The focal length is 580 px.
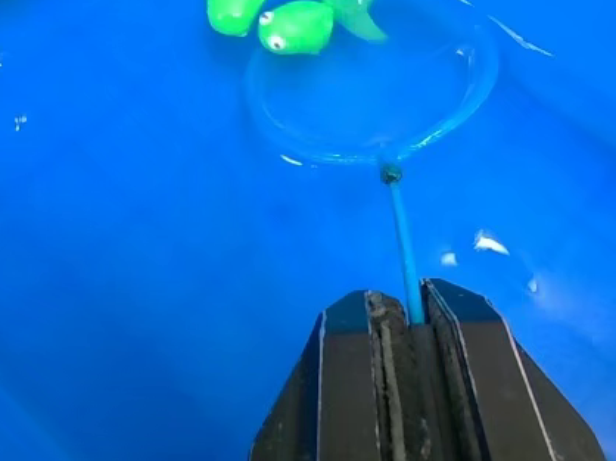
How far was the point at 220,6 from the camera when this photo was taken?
0.562ft

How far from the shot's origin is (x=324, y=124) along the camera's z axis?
0.165 m

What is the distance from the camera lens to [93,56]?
189 millimetres

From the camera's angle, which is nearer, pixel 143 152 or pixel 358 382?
pixel 358 382

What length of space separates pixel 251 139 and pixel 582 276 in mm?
98

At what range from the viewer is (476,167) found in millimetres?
158

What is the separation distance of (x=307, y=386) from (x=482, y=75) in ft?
0.416

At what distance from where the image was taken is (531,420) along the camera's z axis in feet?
0.192

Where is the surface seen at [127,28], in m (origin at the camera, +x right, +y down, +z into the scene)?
(-0.057, -0.064, 0.191)

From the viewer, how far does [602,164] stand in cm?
15.7

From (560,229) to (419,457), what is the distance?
0.109m

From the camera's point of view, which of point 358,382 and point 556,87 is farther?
point 556,87

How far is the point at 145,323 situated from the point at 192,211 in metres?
0.033

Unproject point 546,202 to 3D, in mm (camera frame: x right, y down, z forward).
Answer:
(65, -8, 154)

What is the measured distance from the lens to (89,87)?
184mm

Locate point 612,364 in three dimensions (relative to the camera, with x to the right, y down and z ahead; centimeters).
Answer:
(7.5, 3.3, 13.6)

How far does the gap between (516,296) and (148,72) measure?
127 millimetres

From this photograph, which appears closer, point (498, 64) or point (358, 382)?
point (358, 382)

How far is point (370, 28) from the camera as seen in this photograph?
17.3 cm

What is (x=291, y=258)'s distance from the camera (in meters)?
0.154

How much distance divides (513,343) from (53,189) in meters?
0.144
